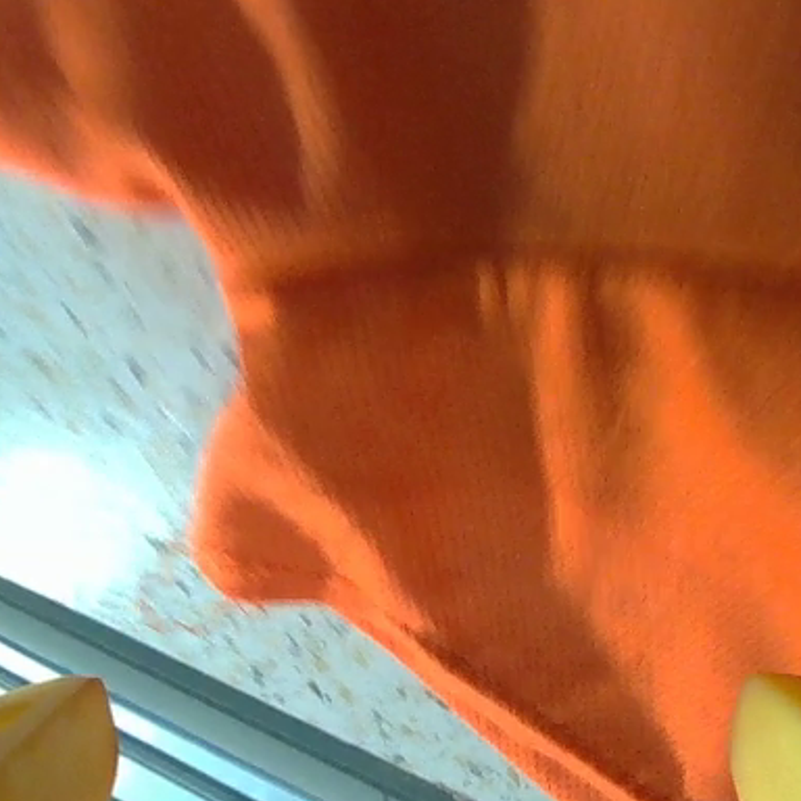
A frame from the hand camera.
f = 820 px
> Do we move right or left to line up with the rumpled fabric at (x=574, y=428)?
right
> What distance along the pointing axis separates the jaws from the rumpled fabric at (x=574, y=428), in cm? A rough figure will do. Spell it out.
three centimetres
